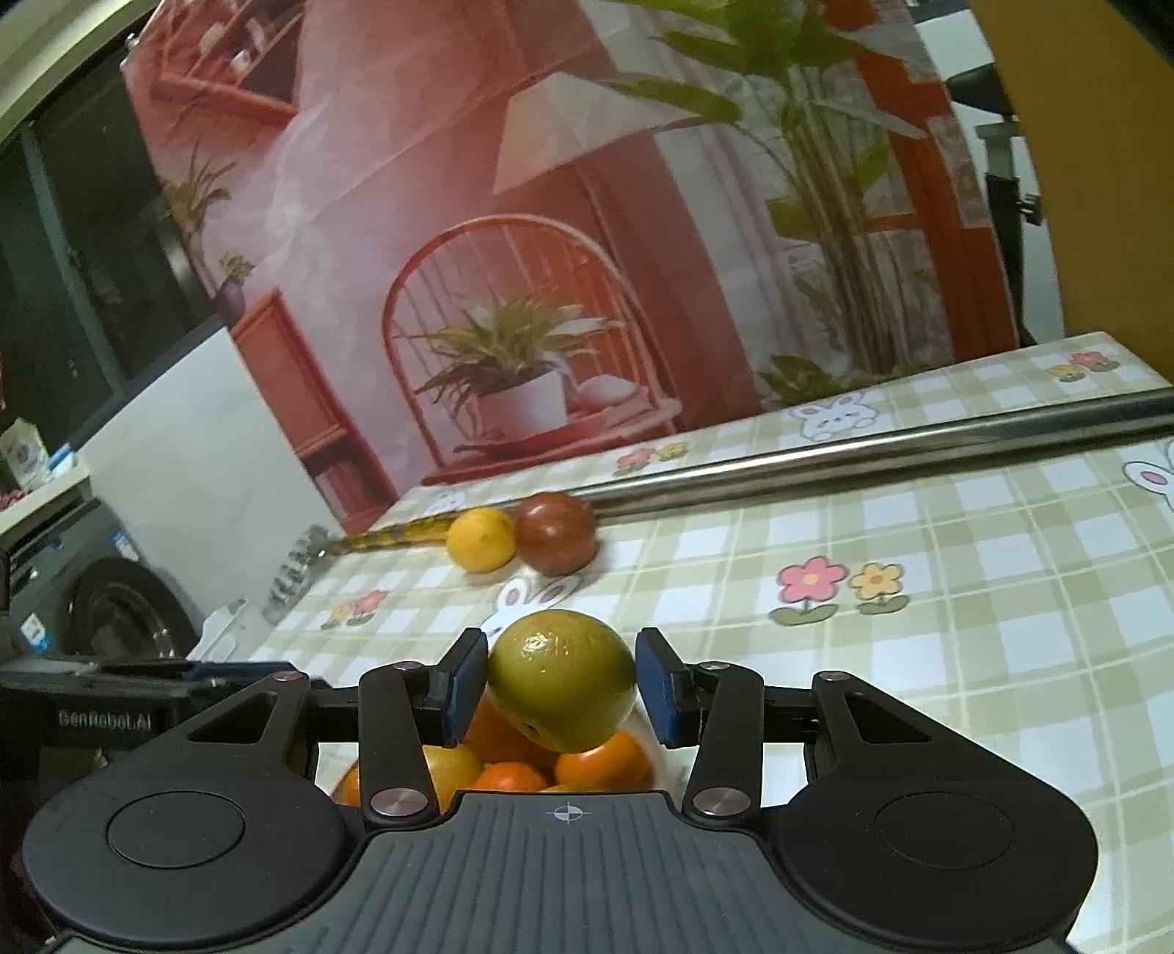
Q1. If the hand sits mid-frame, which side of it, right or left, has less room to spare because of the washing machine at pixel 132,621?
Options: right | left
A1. left

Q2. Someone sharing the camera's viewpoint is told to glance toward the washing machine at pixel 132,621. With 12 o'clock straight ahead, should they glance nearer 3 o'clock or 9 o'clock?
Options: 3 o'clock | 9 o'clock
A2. 9 o'clock

